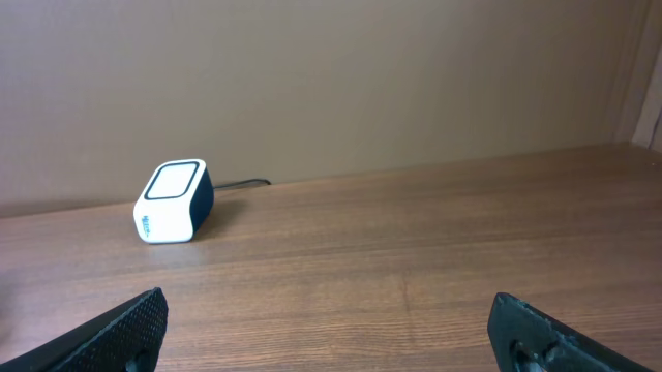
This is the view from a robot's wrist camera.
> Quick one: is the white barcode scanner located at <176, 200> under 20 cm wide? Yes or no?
Yes
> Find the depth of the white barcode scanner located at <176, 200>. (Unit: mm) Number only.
482
